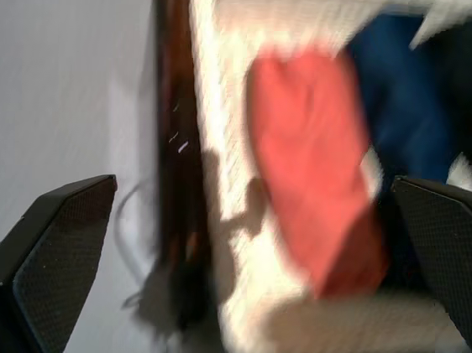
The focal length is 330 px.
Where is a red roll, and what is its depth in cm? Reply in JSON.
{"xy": [313, 168], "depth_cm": 29.4}
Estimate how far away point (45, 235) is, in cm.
7.4
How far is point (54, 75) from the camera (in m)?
0.357
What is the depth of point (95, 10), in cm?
37.5
